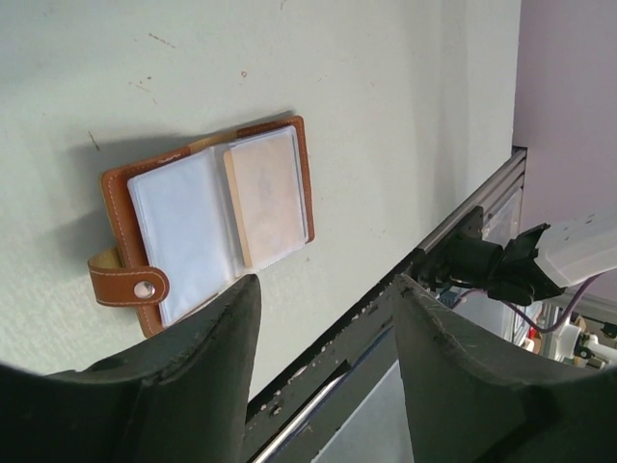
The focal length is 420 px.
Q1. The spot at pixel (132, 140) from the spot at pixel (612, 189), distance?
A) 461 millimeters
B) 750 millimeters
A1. B

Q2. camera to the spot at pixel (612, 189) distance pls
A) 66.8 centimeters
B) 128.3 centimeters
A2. A

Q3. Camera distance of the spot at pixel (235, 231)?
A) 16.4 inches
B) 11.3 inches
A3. B

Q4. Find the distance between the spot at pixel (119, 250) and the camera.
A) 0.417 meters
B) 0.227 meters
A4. B

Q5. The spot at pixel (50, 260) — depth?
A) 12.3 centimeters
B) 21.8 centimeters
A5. B

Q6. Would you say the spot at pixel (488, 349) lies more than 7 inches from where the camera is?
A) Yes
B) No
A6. B

